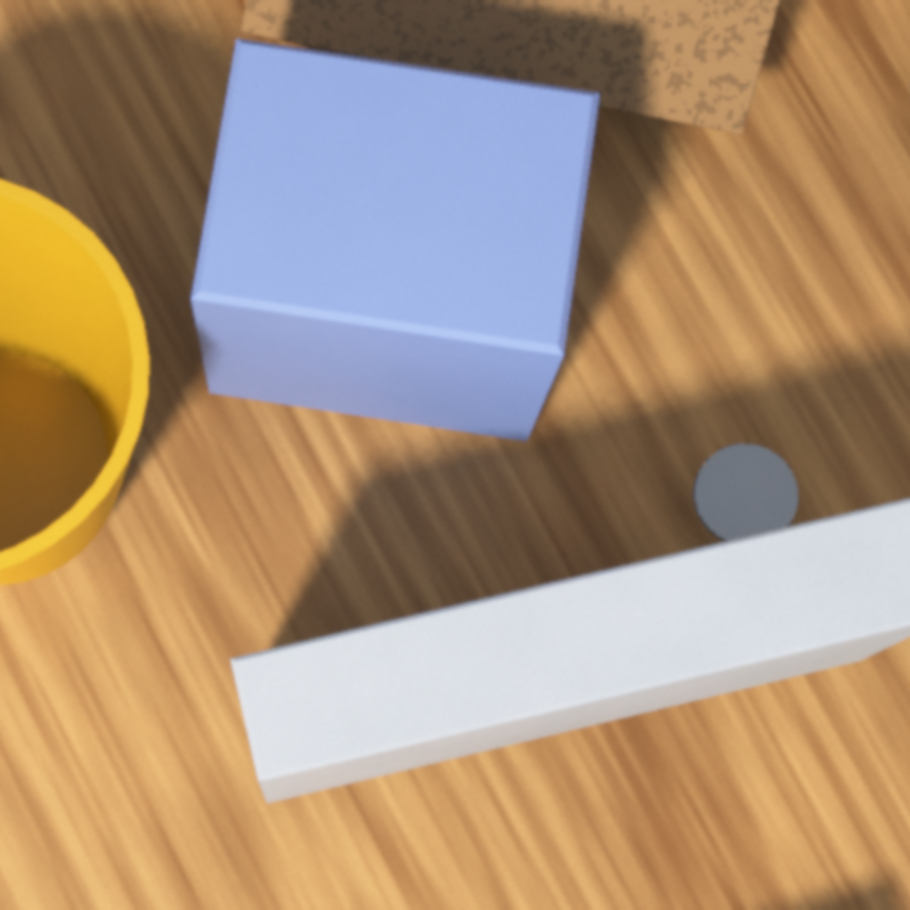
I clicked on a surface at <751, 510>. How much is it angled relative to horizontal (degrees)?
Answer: about 0°
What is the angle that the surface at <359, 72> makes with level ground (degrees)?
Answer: about 0°
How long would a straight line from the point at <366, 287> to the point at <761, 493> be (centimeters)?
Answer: about 11.8 cm
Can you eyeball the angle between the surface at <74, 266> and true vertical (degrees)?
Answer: about 9°
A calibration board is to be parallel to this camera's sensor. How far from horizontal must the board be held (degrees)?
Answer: about 13°
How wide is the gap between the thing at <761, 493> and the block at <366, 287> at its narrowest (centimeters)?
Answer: about 3.8 cm
